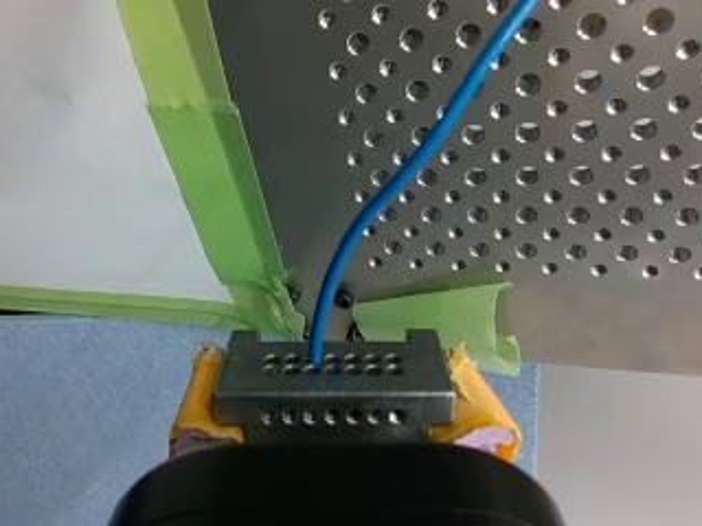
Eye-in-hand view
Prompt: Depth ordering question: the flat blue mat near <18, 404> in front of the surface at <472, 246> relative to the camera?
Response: no

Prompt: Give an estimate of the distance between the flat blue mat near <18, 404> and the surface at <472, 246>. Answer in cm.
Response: Looks like 37.2 centimeters.

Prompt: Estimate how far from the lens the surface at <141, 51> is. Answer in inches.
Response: Approximately 10.9 inches.

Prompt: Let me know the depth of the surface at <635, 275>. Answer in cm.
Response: That's 29.8 centimeters.

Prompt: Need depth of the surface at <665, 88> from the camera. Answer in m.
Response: 0.238 meters from the camera.

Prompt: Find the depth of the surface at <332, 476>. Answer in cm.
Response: Maybe 8.7 centimeters.

